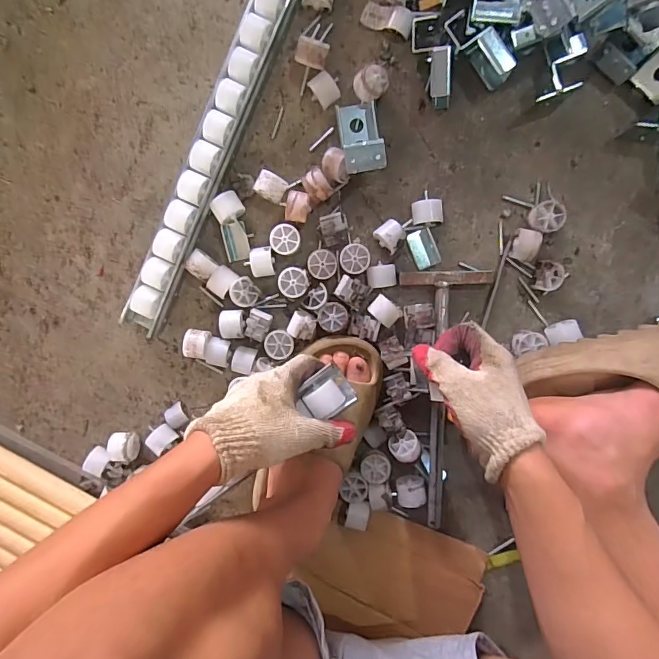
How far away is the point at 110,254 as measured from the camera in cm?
54.5

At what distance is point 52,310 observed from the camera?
0.562 metres

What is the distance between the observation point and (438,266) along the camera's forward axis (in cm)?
52.5

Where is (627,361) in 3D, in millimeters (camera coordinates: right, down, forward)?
(293, 31, 440)

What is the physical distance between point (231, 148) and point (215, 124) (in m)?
0.030

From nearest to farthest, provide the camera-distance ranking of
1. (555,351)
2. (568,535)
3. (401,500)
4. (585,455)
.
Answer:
(568,535)
(585,455)
(555,351)
(401,500)

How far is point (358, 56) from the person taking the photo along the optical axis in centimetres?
50.3

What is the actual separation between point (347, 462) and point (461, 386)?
172 mm

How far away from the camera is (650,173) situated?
50.2cm

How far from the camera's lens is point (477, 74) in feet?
1.626

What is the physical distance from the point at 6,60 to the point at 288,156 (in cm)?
36.4

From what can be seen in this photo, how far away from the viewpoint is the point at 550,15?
0.418 m

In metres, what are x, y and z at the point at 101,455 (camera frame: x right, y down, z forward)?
(-0.290, 0.160, 0.561)

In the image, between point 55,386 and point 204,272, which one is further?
point 55,386

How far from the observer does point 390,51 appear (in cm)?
50.0

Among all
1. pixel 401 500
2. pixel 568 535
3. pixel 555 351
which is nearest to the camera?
pixel 568 535

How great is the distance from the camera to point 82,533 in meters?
0.297

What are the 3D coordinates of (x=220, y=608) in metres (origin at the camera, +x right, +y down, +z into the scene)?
(-0.063, 0.161, 0.257)

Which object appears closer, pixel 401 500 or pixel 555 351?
pixel 555 351

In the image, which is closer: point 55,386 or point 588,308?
point 588,308

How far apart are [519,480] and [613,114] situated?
425mm

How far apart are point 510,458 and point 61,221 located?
1.862ft

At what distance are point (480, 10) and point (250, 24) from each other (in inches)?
9.53
